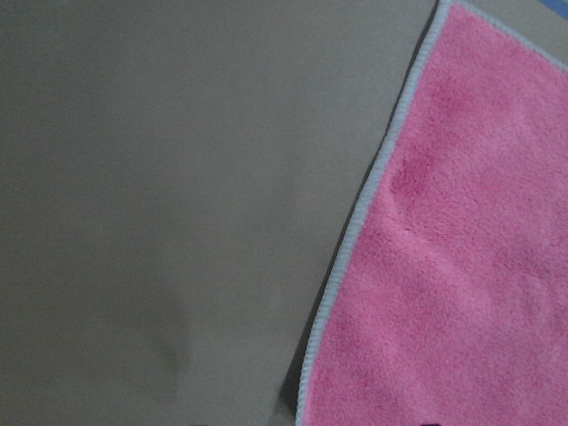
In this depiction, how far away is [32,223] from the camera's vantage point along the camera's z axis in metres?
0.17

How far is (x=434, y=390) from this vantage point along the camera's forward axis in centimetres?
20.4

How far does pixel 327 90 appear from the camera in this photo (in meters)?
0.20

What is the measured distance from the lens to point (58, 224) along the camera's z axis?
17.0cm

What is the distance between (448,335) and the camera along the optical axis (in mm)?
208

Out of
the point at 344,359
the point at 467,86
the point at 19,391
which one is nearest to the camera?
the point at 19,391

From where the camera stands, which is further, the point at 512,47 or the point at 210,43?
the point at 512,47

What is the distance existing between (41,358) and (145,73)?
5.00 inches

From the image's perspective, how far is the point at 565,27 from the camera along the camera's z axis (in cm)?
23.7

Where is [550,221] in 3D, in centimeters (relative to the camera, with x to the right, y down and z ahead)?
(14.5, 0.4, 22.4)

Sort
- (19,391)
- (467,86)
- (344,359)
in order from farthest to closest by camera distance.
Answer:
(467,86) → (344,359) → (19,391)

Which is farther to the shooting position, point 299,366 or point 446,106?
point 446,106

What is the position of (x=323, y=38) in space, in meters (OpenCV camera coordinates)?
(0.019, -0.086, 0.202)

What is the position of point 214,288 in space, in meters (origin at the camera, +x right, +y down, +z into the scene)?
(-0.031, 0.033, 0.183)

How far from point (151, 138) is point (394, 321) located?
14.4 centimetres

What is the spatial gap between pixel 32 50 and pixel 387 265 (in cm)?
18.4

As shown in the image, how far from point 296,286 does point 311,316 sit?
0.052ft

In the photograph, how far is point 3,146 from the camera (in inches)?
6.58

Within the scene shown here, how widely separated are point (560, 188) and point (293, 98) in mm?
157

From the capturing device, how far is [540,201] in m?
0.22

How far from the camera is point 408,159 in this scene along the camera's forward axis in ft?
0.68

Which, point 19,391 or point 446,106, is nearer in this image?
point 19,391

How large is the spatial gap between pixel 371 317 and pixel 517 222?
96mm
